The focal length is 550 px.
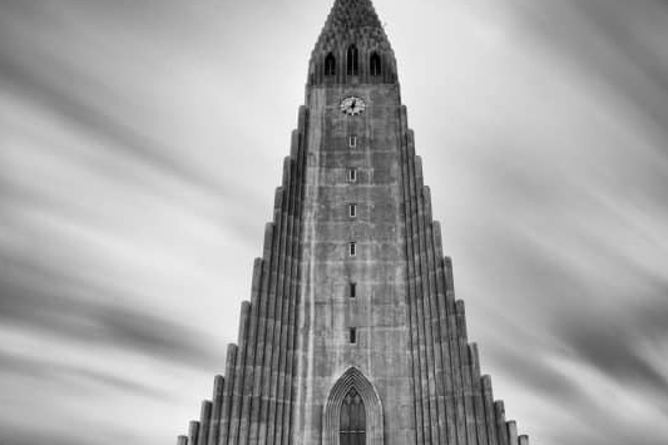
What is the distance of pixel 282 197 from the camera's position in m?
35.2

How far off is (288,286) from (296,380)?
553cm

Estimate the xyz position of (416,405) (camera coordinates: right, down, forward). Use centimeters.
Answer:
(445, 982, 2891)

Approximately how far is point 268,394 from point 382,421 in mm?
6239

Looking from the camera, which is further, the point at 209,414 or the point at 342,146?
the point at 342,146

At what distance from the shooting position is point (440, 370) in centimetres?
2905

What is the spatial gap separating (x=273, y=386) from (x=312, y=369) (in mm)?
2365

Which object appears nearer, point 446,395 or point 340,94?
point 446,395

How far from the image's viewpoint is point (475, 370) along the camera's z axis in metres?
28.7

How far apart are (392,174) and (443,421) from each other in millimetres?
16212

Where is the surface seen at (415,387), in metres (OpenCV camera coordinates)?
(4.44, 9.00, 29.36)

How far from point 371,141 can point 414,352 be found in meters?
15.1

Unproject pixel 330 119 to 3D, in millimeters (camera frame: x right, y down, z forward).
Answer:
(-213, -7114, 39212)

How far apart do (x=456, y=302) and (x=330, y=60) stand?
21864mm

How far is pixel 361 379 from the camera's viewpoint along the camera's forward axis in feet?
98.3

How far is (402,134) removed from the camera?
37843 millimetres

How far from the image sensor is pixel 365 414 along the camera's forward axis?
96.6ft

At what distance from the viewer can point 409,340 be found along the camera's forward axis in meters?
30.8

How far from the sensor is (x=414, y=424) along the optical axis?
93.5ft

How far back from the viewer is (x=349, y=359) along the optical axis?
30464 millimetres
